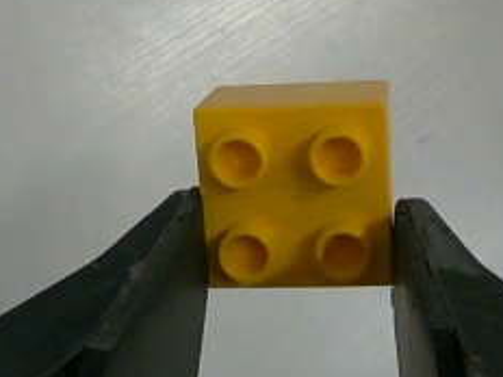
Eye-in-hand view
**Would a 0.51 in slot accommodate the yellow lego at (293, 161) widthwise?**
no

